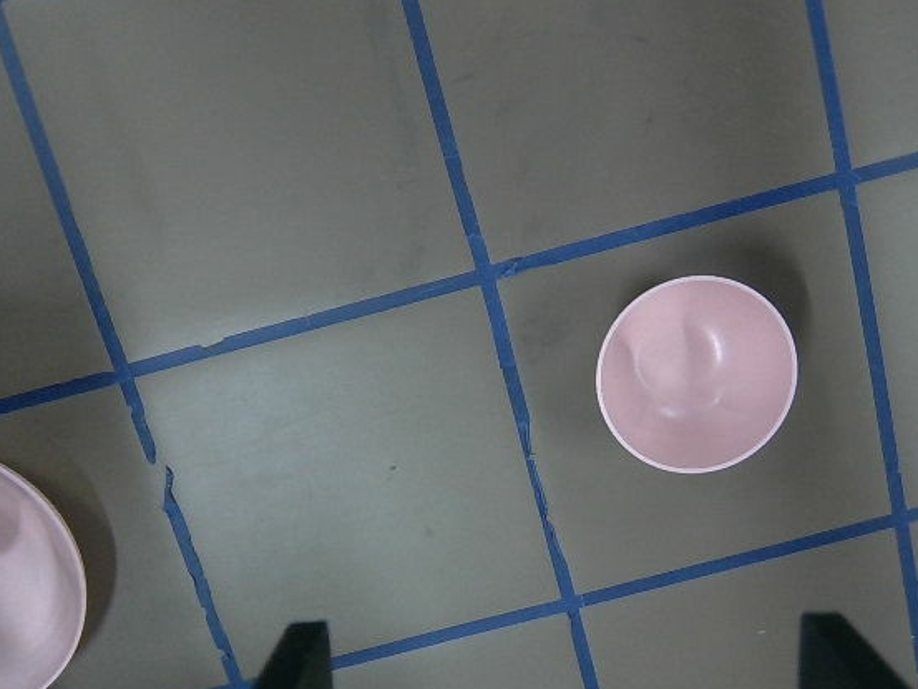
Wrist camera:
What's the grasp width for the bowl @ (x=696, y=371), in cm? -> 11.8
